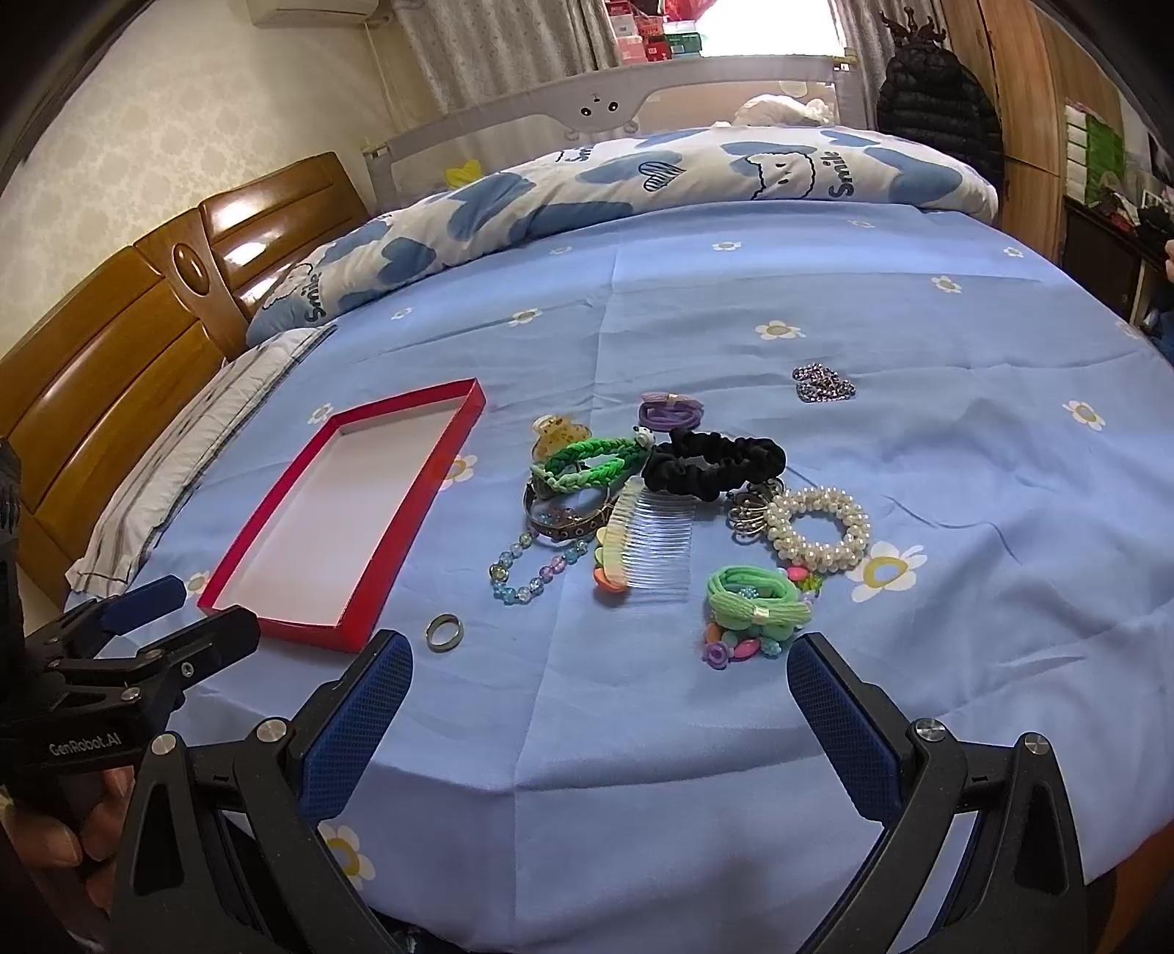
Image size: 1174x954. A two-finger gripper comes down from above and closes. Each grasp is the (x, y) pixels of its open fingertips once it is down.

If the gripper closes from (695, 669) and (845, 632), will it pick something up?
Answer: No

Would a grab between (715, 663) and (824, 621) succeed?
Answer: No

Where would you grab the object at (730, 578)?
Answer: [[685, 602], [828, 611]]

